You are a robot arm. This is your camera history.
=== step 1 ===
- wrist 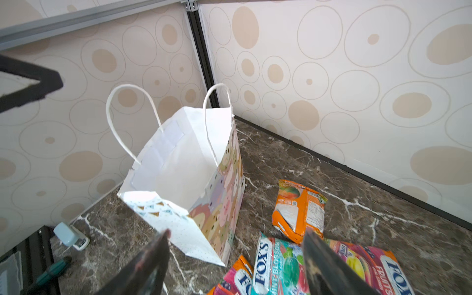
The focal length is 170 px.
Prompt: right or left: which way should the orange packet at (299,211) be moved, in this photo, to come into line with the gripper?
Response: left

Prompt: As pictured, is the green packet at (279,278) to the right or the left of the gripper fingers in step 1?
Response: right

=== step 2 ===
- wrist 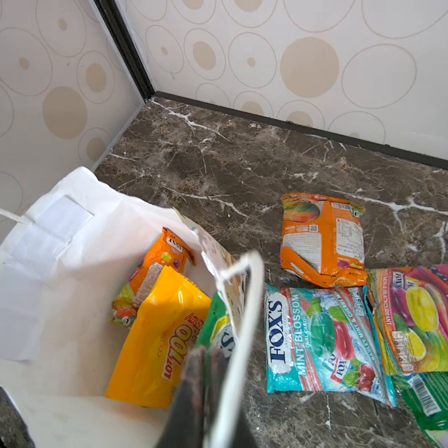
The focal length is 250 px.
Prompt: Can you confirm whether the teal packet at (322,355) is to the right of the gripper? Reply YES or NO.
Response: YES

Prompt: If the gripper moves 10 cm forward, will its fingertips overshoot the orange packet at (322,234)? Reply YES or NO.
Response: NO

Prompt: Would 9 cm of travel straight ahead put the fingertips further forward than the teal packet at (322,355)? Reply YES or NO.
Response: NO

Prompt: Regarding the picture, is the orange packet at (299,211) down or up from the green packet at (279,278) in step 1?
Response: up

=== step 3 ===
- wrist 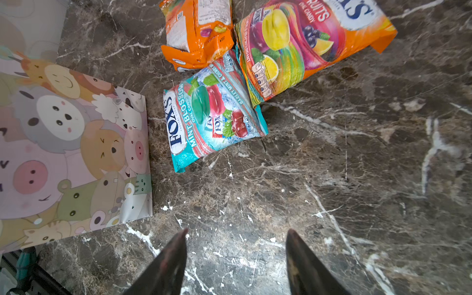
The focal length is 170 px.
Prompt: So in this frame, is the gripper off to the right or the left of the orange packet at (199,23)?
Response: right

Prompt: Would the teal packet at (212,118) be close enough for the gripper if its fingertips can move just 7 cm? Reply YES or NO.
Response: NO

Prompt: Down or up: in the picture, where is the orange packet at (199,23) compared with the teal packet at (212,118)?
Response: up

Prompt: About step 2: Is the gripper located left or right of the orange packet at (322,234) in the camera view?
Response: left

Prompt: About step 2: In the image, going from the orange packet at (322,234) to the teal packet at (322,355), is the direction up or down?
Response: down

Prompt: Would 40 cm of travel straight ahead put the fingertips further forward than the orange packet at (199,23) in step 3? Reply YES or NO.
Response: YES

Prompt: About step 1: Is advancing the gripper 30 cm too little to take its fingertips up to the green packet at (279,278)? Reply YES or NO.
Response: NO

